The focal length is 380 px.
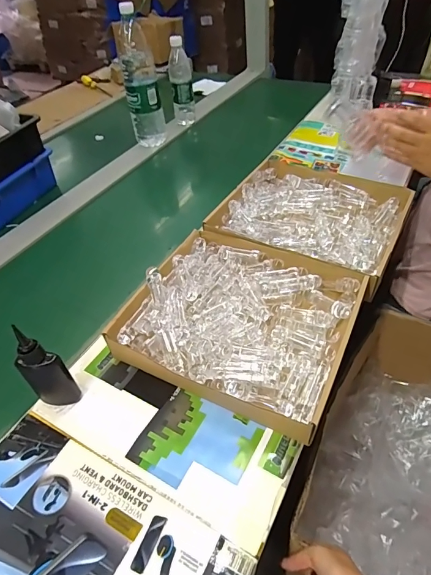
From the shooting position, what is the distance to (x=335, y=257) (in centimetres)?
63.3

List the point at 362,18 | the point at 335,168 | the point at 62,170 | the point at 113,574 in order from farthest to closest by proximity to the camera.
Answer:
the point at 62,170 → the point at 362,18 → the point at 335,168 → the point at 113,574

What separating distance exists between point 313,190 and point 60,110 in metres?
1.065

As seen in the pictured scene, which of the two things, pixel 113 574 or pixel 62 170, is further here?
pixel 62 170

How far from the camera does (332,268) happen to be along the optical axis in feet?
1.953

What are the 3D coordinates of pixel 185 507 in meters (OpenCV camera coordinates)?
(-0.033, 0.238, 0.411)

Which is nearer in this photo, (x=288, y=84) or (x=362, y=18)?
(x=362, y=18)

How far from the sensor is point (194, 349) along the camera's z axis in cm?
50.7

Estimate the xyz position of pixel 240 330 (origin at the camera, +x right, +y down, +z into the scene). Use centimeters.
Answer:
(3.4, 5.9, 52.6)

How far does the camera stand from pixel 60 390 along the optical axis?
499mm

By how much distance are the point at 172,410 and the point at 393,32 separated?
174.3 cm

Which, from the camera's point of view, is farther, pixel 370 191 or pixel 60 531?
pixel 370 191

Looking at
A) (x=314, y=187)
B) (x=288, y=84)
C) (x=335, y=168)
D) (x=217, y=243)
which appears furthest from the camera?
(x=288, y=84)

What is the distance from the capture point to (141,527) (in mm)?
400

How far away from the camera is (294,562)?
1.499ft

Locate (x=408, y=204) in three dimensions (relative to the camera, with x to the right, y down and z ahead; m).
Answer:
(0.363, -0.156, 0.712)

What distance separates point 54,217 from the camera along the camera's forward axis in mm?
858

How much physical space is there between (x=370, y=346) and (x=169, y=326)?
0.467 metres

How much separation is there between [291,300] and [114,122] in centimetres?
110.9

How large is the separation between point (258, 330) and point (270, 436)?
0.457 feet

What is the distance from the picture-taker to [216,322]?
0.525m

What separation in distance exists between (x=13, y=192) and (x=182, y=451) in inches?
27.60

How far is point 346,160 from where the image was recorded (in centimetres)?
93.3
